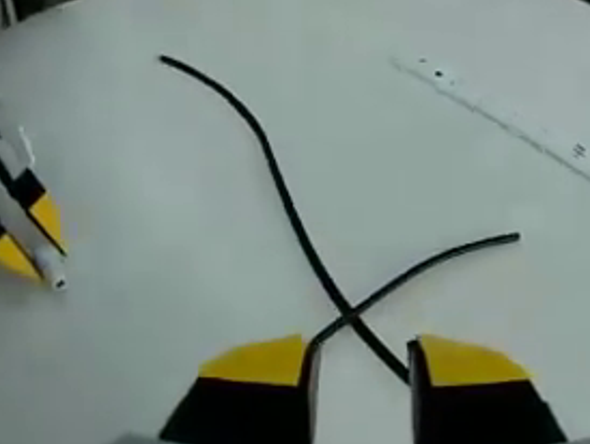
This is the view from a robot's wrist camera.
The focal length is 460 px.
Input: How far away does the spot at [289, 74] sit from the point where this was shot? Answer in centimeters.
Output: 50.1cm
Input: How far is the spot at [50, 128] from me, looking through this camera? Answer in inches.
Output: 16.8in
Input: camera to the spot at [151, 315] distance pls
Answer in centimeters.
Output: 31.1cm
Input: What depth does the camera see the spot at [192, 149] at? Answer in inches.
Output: 16.4in
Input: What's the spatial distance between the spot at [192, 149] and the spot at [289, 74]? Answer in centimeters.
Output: 15.9cm
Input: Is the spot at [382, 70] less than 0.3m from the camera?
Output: No
